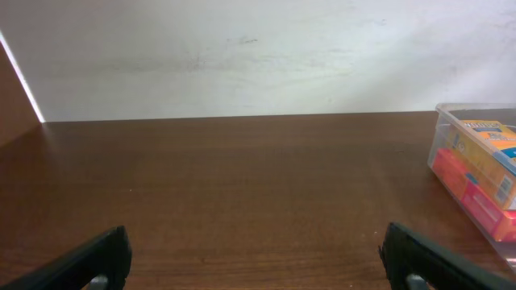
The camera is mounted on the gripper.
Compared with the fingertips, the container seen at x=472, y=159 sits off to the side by 27cm to the right.
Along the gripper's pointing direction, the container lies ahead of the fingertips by 21cm.
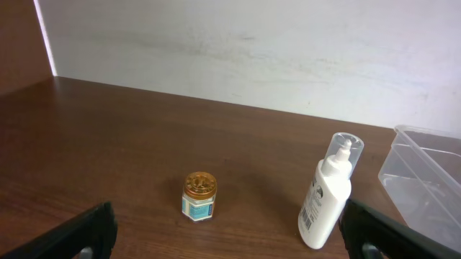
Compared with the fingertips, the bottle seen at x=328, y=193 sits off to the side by 10cm to the right.
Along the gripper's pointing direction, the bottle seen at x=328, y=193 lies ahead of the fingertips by 11cm.
